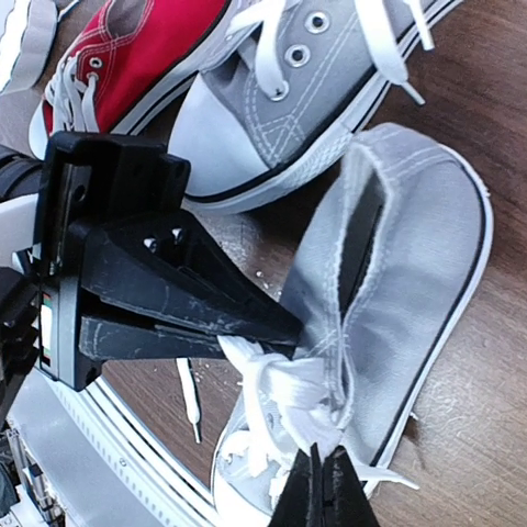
**Question:** First claim: the grey sneaker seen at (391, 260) is closer to the camera than the red shoe. Second claim: the red shoe is closer to the camera than the grey sneaker. Which should be accepted, the second claim or the first claim?
**Answer:** the first claim

**Question:** Exchanging the red shoe with the grey sneaker, does the red shoe travel toward the image's right or left side?
**Answer:** right

**Question:** To get rid of the red shoe with a single half-width crop, which side should I cut away, left or right?
**Answer:** left

**Question:** Should the camera swing left or right to bring the grey sneaker toward the centre of the view?
**Answer:** right

**Question:** If both were identical tools, which would look smaller to this wrist camera, the red shoe or the grey sneaker?
**Answer:** the red shoe

